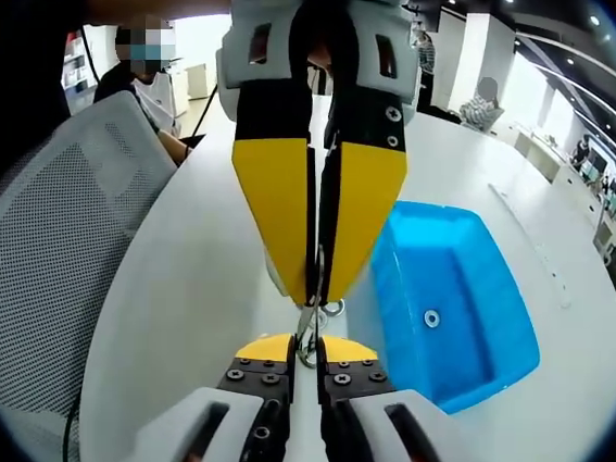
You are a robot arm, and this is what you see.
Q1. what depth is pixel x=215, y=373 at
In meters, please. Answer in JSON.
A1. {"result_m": 0.127}

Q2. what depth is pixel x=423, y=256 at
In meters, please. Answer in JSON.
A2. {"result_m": 0.212}

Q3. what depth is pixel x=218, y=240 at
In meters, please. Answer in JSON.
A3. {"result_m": 0.211}

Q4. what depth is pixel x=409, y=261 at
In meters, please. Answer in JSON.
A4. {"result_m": 0.206}

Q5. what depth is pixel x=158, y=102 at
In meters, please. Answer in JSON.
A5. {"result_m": 0.596}

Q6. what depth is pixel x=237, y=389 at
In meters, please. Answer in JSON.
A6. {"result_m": 0.059}

